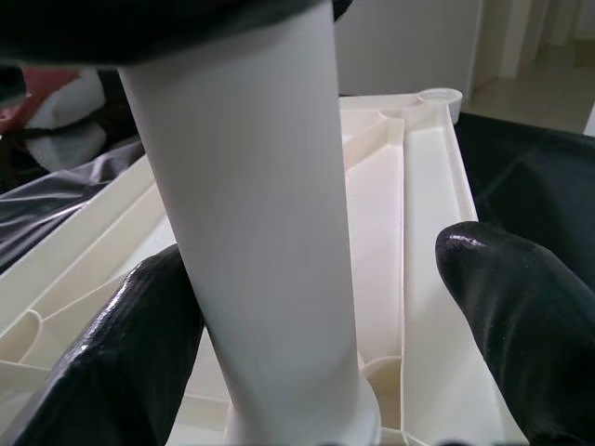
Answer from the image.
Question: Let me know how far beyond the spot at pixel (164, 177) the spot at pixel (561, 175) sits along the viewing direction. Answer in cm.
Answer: 33.2 cm

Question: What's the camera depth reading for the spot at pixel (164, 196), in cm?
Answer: 6.7 cm

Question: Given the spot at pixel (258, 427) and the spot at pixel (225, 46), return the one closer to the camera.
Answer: The spot at pixel (225, 46)

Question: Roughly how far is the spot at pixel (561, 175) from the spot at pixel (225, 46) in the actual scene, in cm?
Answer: 44.7 cm

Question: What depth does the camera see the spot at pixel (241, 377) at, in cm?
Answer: 8.1 cm

